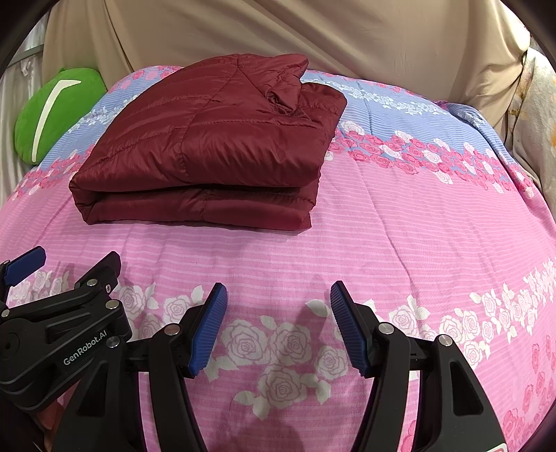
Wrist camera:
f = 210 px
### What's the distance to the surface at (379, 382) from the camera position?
5 cm.

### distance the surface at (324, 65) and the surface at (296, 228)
52 cm.

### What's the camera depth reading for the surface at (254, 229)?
16 cm.

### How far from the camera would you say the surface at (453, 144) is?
31 cm.

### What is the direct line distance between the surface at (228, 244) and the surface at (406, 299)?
14 cm.

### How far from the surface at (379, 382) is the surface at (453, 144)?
48 cm.

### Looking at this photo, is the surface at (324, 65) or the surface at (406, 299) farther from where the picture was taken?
The surface at (324, 65).

